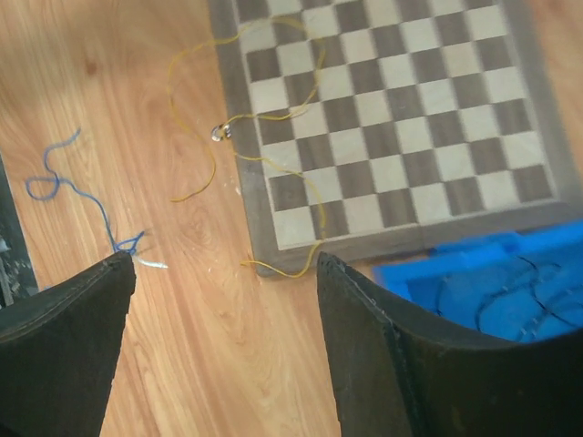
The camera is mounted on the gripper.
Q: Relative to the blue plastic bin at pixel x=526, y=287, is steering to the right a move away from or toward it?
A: Toward.
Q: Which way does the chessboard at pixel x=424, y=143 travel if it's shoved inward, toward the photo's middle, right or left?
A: Left.
